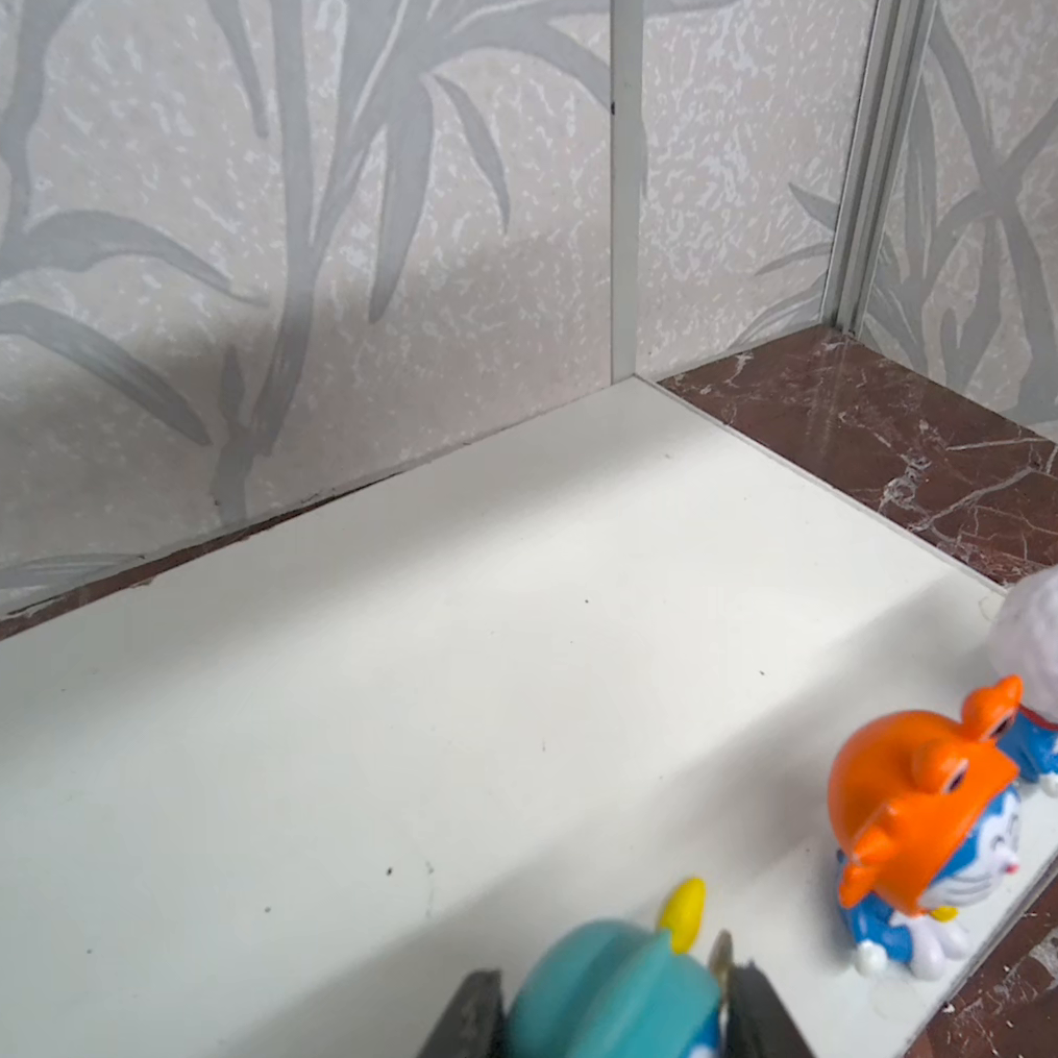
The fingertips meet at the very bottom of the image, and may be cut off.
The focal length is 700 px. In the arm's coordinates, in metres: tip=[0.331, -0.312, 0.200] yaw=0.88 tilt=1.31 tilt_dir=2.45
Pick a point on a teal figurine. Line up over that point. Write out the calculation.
Teal figurine: at (609, 1053)
Where the gripper would land: (609, 1015)
Error right in the image ≈ 0.000 m
Error up in the image ≈ -0.011 m
Image right, in the arm's axes = (cos(yaw), sin(yaw)) = (cos(0.88), sin(0.88)) = (0.637, 0.771)
Image up, in the arm's axes = (-sin(yaw), cos(yaw)) = (-0.771, 0.637)
Move = error right × image right + error up × image up = 0.000 × (0.637, 0.771) + (-0.011) × (-0.771, 0.637) = (0.008, -0.007) m
New position = tip + move = (0.331, -0.312) + (0.008, -0.007) = (0.339, -0.319) m
Length of the move = √(0.008² + (-0.007)²) = 0.011 m
Lined up before moving (within 0.02 m)? 0.011 < 0.02, so yes
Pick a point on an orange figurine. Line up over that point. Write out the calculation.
Orange figurine: at (911, 811)
Where the gripper would land: (609, 1015)
Error right in the image ≈ 0.042 m
Error up in the image ≈ 0.019 m
Image right, in the arm's axes = (cos(yaw), sin(yaw)) = (cos(0.88), sin(0.88)) = (0.637, 0.771)
Image up, in the arm's axes = (-sin(yaw), cos(yaw)) = (-0.771, 0.637)
Move = error right × image right + error up × image up = 0.042 × (0.637, 0.771) + 0.019 × (-0.771, 0.637) = (0.012, 0.044) m
New position = tip + move = (0.331, -0.312) + (0.012, 0.044) = (0.343, -0.268) m
Length of the move = √(0.012² + 0.044²) = 0.046 m
Lined up before moving (within 0.02 m)? 0.046 ≥ 0.02, so no
